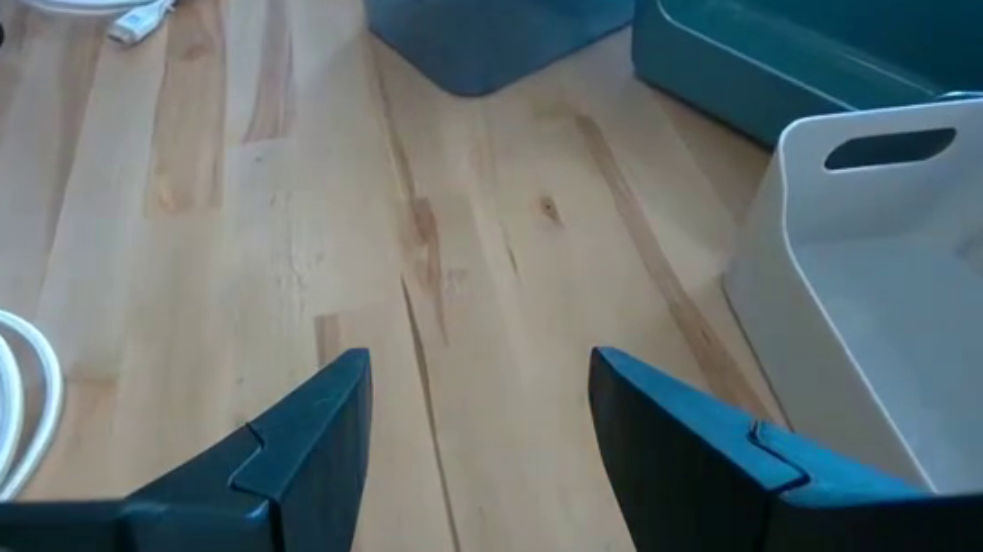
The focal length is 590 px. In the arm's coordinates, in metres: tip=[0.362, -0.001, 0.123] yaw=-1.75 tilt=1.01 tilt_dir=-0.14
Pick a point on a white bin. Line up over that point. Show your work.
White bin: at (872, 282)
Spot straight below the gripper: (491, 547)
Gap right in the image ≈ 0.187 m
Gap up in the image ≈ 0.115 m
Image right, in the arm's axes = (cos(yaw), sin(yaw)) = (cos(-1.75), sin(-1.75)) = (-0.178, -0.984)
Image up, in the arm's axes = (-sin(yaw), cos(yaw)) = (0.984, -0.178)
Move = gap right × image right + gap up × image up = 0.187 × (-0.178, -0.984) + 0.115 × (0.984, -0.178) = (0.080, -0.204) m
Goal = tip + move = (0.362, -0.001) + (0.080, -0.204) = (0.442, -0.205) m
Length of the move = √(0.080² + (-0.204)²) = 0.219 m
Lined up before the move (within 0.02 m)? 0.219 ≥ 0.02, so no
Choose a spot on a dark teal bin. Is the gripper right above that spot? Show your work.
Dark teal bin: at (780, 40)
Spot straight below the gripper: (491, 547)
Gap right in the image ≈ 0.212 m
Gap up in the image ≈ 0.316 m
Image right, in the arm's axes = (cos(yaw), sin(yaw)) = (cos(-1.75), sin(-1.75)) = (-0.178, -0.984)
Image up, in the arm's axes = (-sin(yaw), cos(yaw)) = (0.984, -0.178)
Move = gap right × image right + gap up × image up = 0.212 × (-0.178, -0.984) + 0.316 × (0.984, -0.178) = (0.273, -0.265) m
Goal = tip + move = (0.362, -0.001) + (0.273, -0.265) = (0.635, -0.266) m
Length of the move = √(0.273² + (-0.265)²) = 0.380 m
Lined up (within 0.02 m)? 0.380 ≥ 0.02, so no
